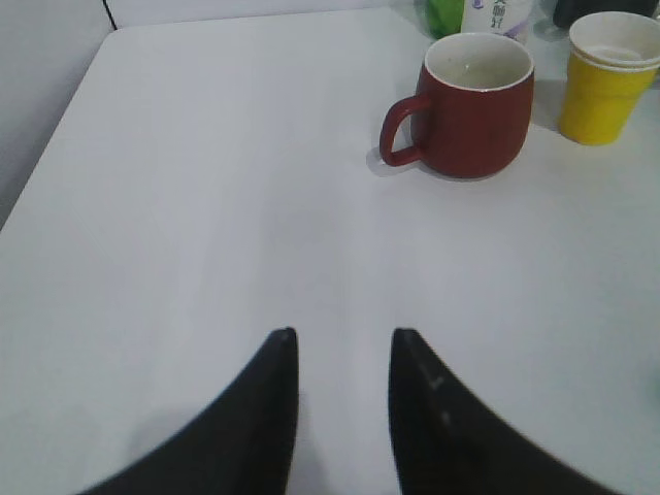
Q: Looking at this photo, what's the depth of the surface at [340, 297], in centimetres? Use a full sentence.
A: From the viewpoint of this photo, the surface at [340, 297] is 33.2 cm away.
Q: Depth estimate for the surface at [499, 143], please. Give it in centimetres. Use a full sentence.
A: From where the picture was taken, the surface at [499, 143] is about 36.8 cm away.
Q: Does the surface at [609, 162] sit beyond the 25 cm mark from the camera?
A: Yep.
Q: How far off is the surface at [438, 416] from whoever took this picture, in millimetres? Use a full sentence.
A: The surface at [438, 416] appears at a camera distance of 80 mm.
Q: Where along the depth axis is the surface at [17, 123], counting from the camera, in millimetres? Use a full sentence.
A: Relative to the camera, the surface at [17, 123] sits at a depth of 474 mm.
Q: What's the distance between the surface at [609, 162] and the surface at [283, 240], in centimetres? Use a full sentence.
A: The distance separating the surface at [609, 162] and the surface at [283, 240] is roughly 26.1 cm.
